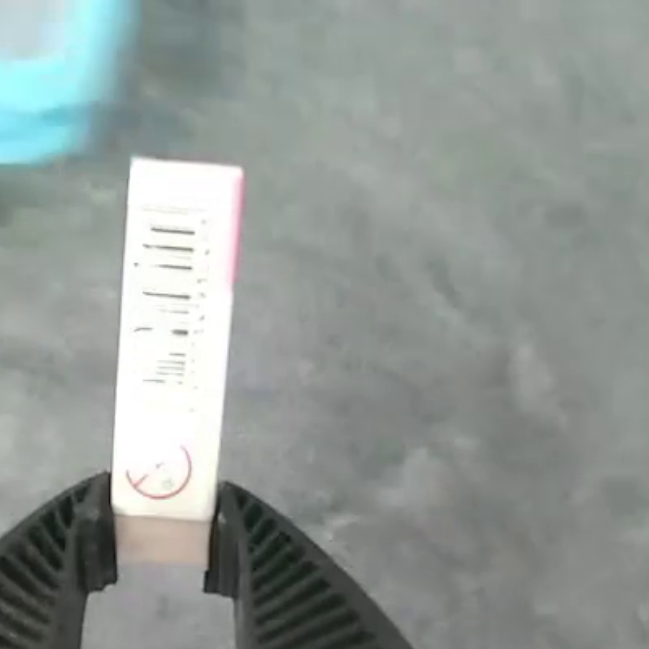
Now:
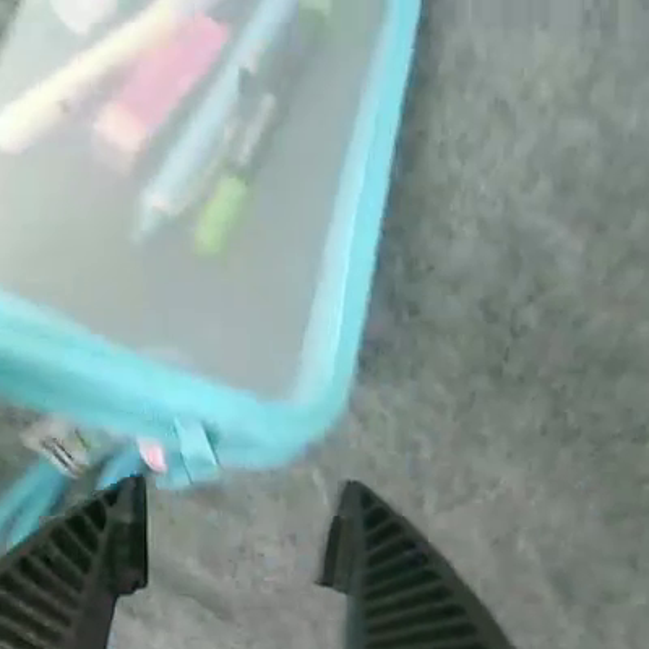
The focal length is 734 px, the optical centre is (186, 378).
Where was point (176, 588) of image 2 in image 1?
[29, 387]
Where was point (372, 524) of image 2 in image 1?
on the gripper
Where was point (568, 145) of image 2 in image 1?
out of view
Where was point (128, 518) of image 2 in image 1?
on the gripper
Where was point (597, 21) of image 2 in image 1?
out of view
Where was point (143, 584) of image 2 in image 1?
on the gripper
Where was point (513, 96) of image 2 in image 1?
out of view
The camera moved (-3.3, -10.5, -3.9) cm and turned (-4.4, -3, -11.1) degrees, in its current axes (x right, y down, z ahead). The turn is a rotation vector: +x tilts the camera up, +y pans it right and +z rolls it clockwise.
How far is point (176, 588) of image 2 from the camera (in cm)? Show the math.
Match in image 1: (29, 387)
Lens distortion: small
Without the rotation = (29, 387) rotated by (4.4, 3, 11.1) degrees = (75, 305)
Parallax in y = 305 - 588 = -283 px
Pixels from centre = 305 - 378 = -73 px
Depth = (focal length * move down - pixels from centre * move ahead) / parallax = (734 * (-10.5) - (-73) * (-3.9)) / (-283) = (-7707 - 284.7) / (-283) = -7991.7 / (-283) = 28.2 cm
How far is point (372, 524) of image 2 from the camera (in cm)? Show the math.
Match in image 1: it moves with the camera, so can't triangulate
Depth ~ 12.1 cm
